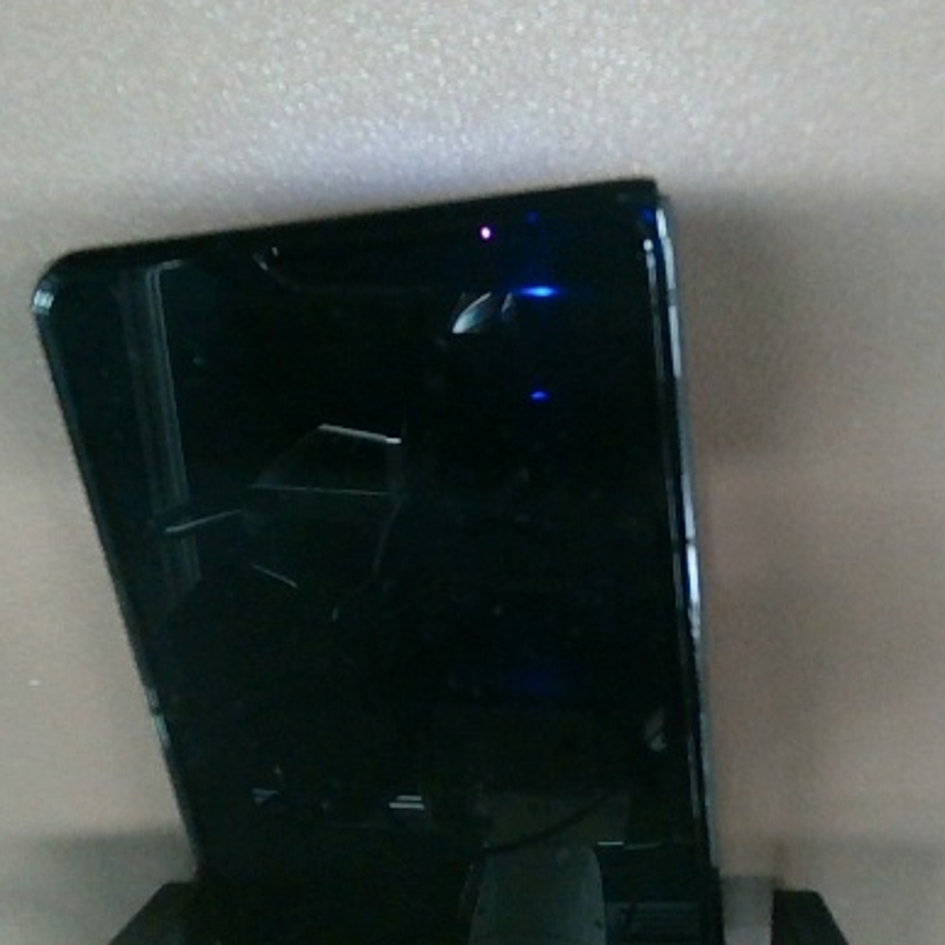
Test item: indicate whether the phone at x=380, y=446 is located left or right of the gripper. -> left
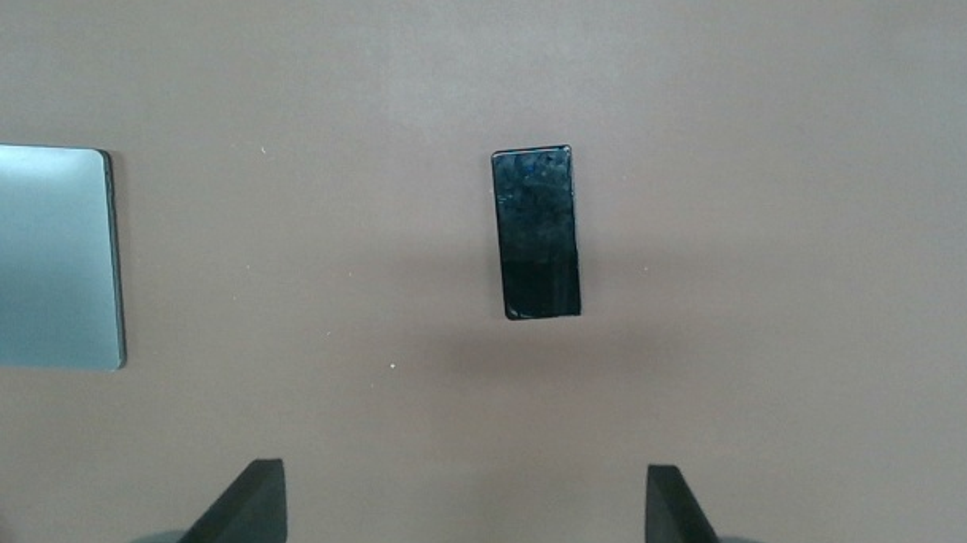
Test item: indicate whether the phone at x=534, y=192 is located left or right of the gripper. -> right
